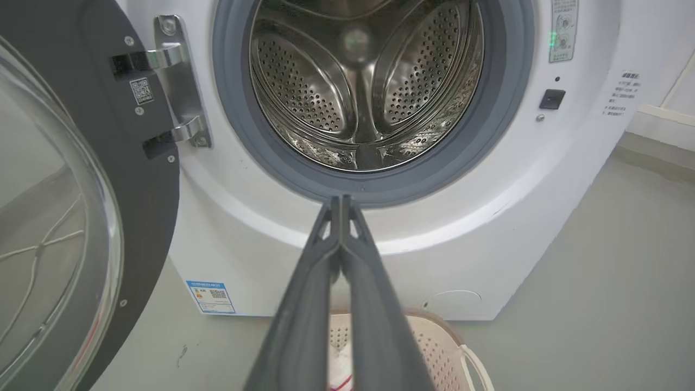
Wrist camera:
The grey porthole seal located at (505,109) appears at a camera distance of 0.308 metres.
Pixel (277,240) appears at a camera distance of 0.412 metres.
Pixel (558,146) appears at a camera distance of 0.324 metres.
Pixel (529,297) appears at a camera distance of 0.633 metres.
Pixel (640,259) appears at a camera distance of 0.719 metres.
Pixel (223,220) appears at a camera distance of 0.388 metres.
